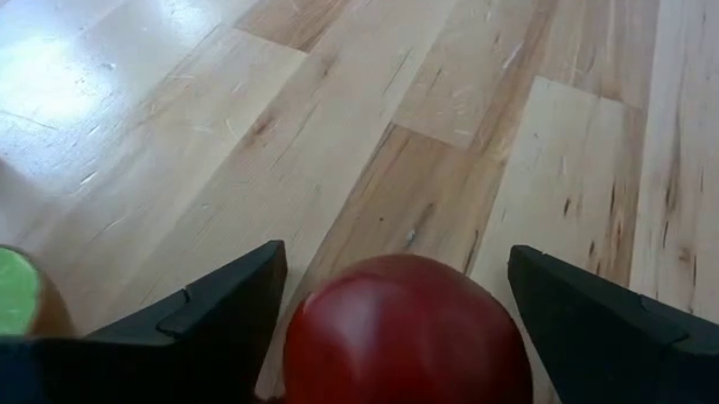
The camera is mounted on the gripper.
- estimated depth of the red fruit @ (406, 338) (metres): 0.073
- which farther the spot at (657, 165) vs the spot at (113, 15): spot at (113, 15)
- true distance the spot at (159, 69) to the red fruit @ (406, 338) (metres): 0.141
